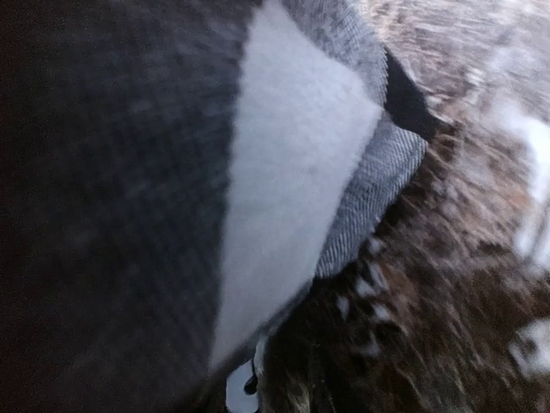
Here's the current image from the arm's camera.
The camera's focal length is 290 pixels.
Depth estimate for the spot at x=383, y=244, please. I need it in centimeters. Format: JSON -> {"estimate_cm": 7.9}
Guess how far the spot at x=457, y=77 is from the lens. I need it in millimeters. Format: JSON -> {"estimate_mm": 59}
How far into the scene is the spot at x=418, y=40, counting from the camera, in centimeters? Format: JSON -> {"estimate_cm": 6.9}
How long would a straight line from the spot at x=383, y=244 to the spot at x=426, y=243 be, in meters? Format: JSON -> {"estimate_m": 0.014}
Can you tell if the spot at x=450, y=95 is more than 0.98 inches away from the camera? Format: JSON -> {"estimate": true}
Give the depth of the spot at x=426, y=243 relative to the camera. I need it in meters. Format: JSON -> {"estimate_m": 0.066}
